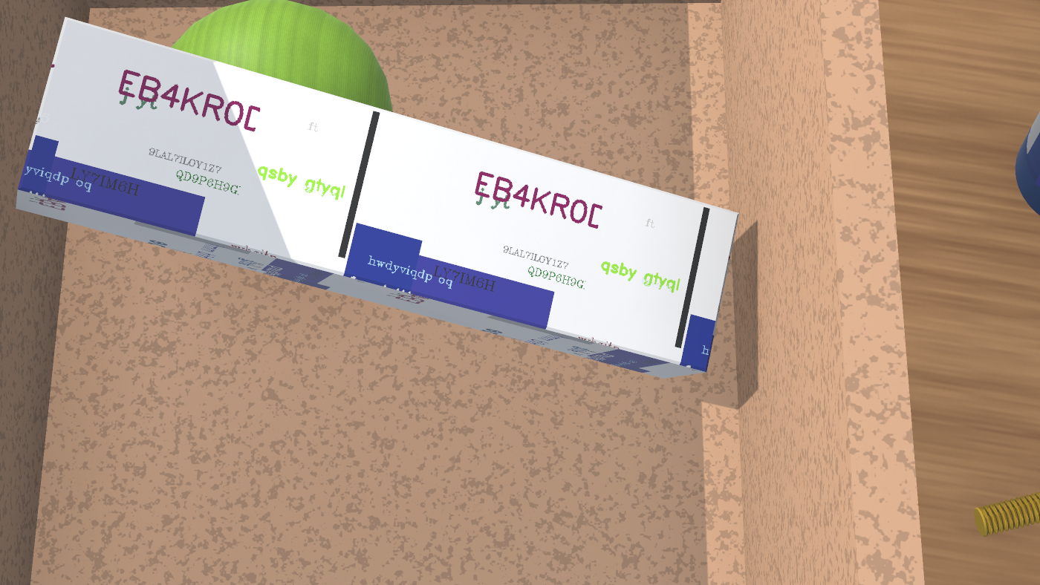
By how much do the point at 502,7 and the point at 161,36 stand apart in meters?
0.13

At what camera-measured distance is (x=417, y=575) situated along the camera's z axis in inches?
22.84

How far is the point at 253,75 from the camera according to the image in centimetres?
49.4

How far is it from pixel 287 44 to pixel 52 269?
0.432 feet

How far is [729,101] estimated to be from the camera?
0.62m

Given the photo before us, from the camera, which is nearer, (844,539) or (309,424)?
(844,539)

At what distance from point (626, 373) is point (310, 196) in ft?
0.50

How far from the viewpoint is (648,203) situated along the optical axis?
52.4 centimetres

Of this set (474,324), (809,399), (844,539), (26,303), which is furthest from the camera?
(26,303)

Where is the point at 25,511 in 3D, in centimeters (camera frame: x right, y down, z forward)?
(-16.1, 7.1, 57.7)

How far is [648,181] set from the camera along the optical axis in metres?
0.63

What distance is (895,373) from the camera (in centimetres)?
37.4

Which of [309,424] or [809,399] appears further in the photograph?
[309,424]

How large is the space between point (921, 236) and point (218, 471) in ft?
0.84

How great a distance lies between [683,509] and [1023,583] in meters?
0.11

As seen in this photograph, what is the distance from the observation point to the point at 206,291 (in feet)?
2.03

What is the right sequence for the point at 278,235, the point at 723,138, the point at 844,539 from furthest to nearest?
the point at 723,138 → the point at 278,235 → the point at 844,539

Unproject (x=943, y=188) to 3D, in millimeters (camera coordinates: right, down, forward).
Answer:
(150, -37, 629)

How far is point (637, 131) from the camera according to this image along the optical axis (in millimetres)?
637

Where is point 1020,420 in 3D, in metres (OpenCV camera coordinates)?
(0.168, 0.043, 0.598)

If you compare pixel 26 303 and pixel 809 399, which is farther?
pixel 26 303

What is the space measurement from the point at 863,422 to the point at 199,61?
0.22 meters

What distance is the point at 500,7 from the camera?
65.6 centimetres
